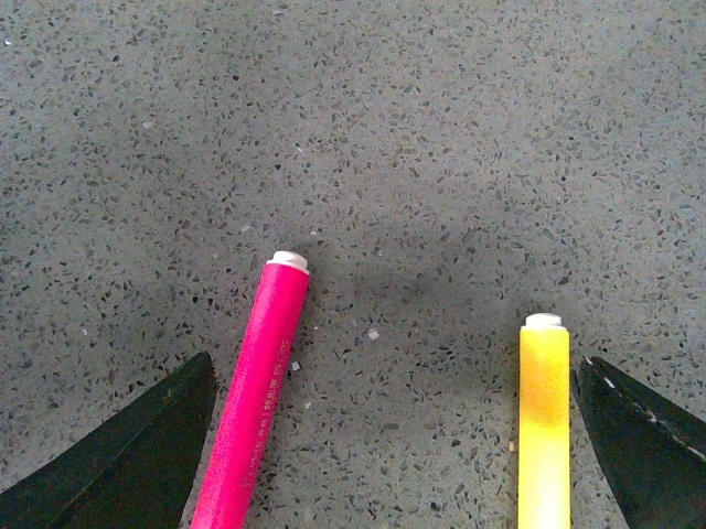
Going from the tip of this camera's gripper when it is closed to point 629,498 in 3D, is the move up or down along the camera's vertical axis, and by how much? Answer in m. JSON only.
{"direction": "down", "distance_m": 0.021}

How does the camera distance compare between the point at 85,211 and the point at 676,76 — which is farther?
the point at 676,76

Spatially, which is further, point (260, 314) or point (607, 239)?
point (607, 239)

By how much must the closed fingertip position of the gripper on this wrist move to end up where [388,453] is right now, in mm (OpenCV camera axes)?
(3, 36, 38)

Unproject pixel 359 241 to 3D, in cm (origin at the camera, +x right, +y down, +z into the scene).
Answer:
(0.2, -1.0, 15.6)

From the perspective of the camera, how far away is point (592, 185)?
164 millimetres

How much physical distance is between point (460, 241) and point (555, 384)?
0.183 ft

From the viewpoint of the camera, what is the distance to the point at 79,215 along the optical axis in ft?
0.512

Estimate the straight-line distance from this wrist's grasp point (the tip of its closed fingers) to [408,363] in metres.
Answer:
0.047

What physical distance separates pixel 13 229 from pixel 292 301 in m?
0.105

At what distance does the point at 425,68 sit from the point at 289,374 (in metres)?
0.129

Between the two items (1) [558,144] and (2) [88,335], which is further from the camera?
(1) [558,144]

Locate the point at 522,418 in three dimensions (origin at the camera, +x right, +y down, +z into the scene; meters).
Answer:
(0.052, 0.046, 0.134)

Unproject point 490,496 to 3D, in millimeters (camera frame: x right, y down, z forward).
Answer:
(42, 70, 135)

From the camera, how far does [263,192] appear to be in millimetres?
160

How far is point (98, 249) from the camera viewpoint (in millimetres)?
153

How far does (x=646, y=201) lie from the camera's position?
0.532ft

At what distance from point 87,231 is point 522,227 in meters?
0.155

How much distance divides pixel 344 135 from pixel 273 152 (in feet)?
0.092

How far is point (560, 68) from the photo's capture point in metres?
0.177

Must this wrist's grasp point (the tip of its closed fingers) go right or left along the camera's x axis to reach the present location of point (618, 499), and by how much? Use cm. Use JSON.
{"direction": "right", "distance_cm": 4.5}

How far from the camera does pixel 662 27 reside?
182 millimetres

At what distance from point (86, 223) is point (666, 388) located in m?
0.207

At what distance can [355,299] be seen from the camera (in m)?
0.151

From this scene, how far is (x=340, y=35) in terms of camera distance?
0.178 m
